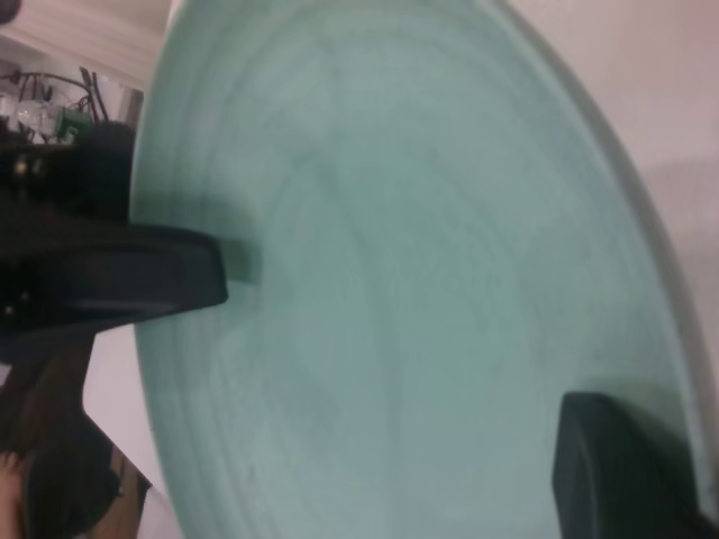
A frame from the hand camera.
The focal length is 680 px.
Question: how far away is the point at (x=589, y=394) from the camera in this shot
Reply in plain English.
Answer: 12.4 centimetres, roughly.

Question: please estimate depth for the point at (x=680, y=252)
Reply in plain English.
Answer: It's about 30.0 centimetres away.

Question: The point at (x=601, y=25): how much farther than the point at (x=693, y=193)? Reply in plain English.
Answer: Approximately 5.3 centimetres.

